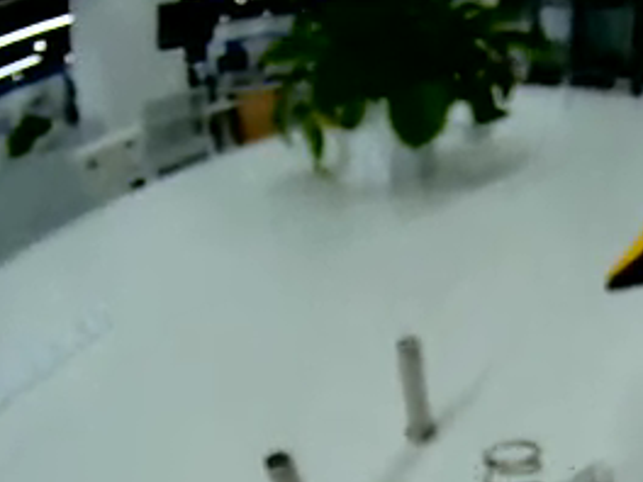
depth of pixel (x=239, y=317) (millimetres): 428
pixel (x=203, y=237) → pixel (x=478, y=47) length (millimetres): 410
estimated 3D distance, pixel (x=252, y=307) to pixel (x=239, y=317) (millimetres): 15
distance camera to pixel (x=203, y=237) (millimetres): 657
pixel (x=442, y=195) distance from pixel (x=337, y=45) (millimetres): 235
